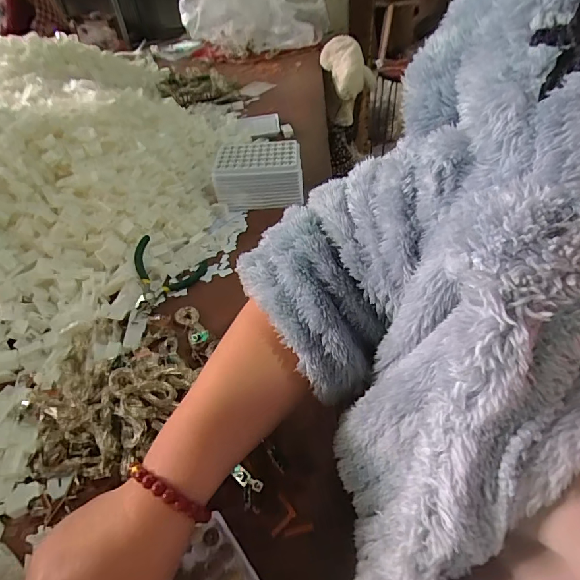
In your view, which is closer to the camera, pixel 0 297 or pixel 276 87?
pixel 0 297

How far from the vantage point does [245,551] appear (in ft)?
0.96

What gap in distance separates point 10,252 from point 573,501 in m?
0.60

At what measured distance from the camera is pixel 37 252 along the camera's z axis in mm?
514

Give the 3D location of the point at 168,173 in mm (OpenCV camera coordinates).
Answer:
(-186, -179, 620)

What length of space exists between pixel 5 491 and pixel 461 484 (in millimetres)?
360

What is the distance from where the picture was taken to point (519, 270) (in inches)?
4.78

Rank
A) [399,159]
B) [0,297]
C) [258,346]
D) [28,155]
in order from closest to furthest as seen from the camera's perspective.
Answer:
[399,159] < [258,346] < [0,297] < [28,155]

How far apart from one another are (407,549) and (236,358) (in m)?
0.15

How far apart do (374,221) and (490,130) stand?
0.10 metres

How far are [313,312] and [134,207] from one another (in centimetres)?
38.7

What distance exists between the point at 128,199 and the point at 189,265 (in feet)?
0.43

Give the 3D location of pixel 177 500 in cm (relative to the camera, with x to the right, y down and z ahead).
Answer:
(-6.5, 12.1, 23.3)

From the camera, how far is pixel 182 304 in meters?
0.48

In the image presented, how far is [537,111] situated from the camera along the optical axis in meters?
0.14

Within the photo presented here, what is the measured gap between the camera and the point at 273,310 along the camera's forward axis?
0.28m

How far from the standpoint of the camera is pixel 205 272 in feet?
1.72

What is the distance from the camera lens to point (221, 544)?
0.957 ft

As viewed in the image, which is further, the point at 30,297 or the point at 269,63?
the point at 269,63

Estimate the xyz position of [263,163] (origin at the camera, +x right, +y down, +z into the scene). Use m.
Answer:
(-0.040, -0.190, 0.608)

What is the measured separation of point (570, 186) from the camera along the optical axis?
123 mm

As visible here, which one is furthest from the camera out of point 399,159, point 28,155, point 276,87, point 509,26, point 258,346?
point 276,87

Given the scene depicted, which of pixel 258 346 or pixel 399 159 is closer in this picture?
pixel 399 159
